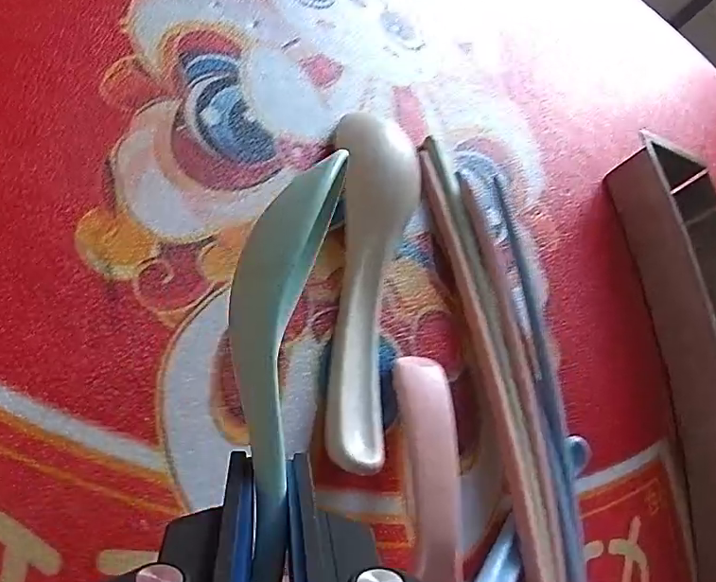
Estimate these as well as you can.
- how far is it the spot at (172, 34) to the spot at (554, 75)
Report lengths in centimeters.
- 25.2 centimeters
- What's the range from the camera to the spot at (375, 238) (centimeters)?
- 20.4 centimeters
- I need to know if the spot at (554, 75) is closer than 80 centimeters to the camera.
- yes
